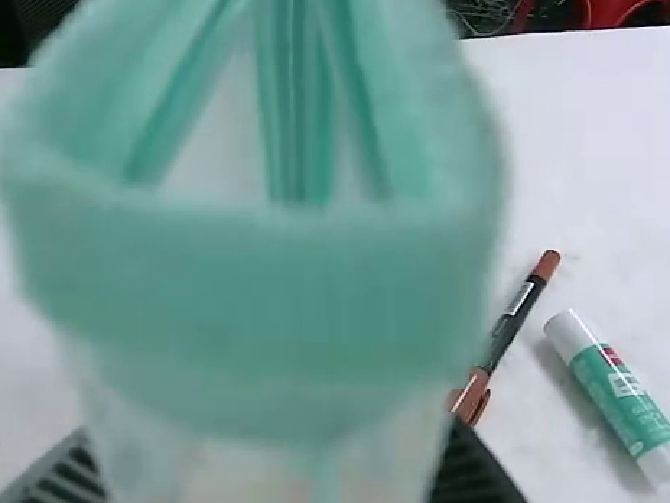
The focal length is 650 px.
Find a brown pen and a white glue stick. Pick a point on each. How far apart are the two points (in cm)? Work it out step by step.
Brown pen: at (506, 328), depth: about 29.7 cm
White glue stick: at (617, 396), depth: about 26.4 cm
Offset in the image plane: about 3.9 cm
Depth offset = 29.7 - 26.4 = 3.3 cm
Total distance = sqrt(offset in the image plane^2 + depth offset^2) = sqrt(3.9^2 + 3.3^2) = 5.1 cm
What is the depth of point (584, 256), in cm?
34.3
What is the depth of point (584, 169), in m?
0.394
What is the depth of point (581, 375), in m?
0.277
